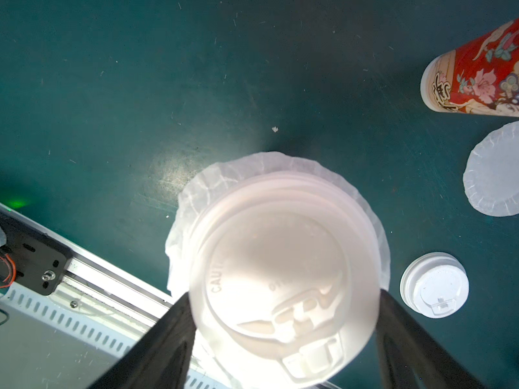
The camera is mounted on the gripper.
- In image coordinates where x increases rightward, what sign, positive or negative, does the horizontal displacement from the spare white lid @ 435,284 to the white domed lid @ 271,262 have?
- negative
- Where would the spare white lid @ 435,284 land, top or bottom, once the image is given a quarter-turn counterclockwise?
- top
